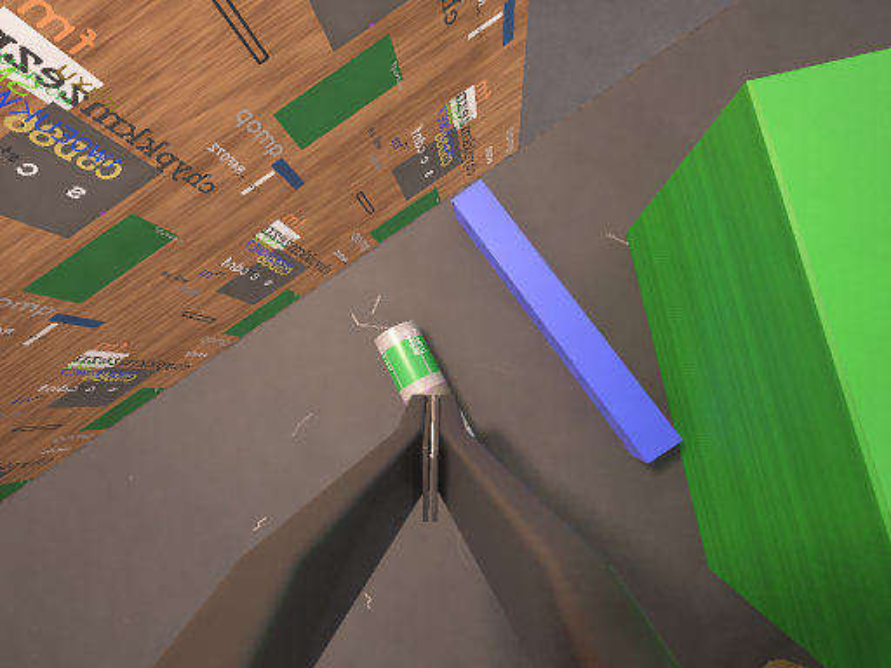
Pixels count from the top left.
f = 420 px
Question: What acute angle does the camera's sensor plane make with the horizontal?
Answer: 11°.

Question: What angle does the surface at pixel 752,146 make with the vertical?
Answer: 0°.

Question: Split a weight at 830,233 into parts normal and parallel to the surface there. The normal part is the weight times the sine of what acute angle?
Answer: 90°.

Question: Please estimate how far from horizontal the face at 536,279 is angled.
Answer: 0°.

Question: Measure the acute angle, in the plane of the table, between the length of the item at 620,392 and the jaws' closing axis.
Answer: 55°.

